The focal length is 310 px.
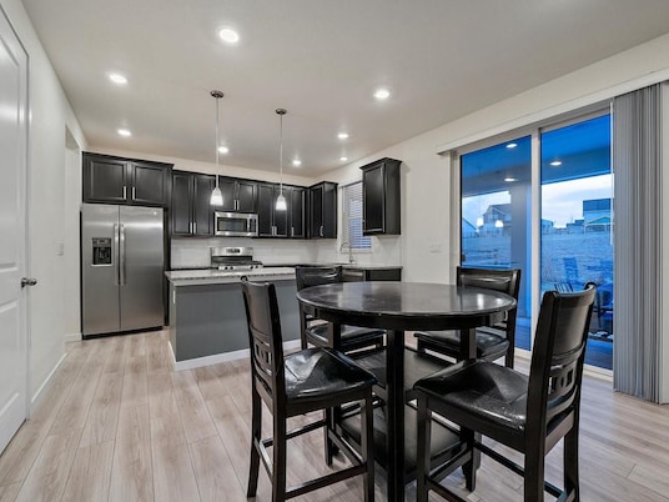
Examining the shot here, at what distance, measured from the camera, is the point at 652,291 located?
2.34 meters

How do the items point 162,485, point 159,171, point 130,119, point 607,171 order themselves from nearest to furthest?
1. point 162,485
2. point 607,171
3. point 130,119
4. point 159,171

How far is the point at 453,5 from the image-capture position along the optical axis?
2.04m

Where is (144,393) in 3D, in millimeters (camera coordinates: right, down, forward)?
(-1545, 1161, 2483)

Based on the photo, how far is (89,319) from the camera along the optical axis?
3958mm

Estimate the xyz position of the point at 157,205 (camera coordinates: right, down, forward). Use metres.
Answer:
(-2.65, -0.68, 4.62)

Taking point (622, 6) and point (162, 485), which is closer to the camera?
point (162, 485)

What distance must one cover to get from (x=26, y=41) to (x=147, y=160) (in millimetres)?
2631

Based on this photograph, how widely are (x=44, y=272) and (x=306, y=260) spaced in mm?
4464

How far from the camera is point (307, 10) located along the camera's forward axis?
6.83 ft

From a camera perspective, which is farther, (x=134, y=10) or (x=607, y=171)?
(x=607, y=171)

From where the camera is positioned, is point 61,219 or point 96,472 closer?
point 96,472

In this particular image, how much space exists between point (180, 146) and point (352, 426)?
468 cm

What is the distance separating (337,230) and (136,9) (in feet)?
14.2

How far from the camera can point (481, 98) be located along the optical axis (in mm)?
3274

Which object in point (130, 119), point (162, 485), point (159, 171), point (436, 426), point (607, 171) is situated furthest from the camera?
point (159, 171)

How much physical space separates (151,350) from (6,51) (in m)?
2.94

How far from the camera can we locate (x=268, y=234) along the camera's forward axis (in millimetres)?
5827

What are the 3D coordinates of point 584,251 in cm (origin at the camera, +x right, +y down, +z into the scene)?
(241, 1, 298)

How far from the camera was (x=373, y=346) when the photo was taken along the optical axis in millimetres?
2291

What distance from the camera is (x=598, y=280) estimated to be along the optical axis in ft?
9.51

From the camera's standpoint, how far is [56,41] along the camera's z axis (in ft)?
7.90

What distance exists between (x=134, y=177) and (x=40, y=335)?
2.70 metres
